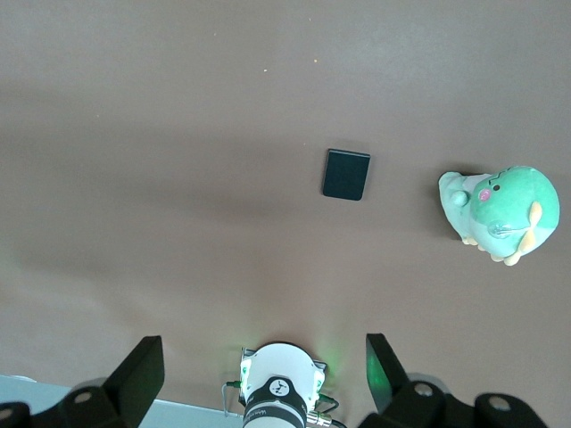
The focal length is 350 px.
what's the forward distance to the dinosaur from the fingertips along the gripper's pointing direction
Reply in plain English.
Measured along the approach axis, the fingertips are short of the dinosaur by 28.5 centimeters.
In the wrist camera image, what side-to-side and up-down translation aligns the tool tip with the dinosaur? Reply in plain English.
To face the dinosaur head-on, the hand should translate 28.9 centimeters to the right and 2.7 centimeters up.
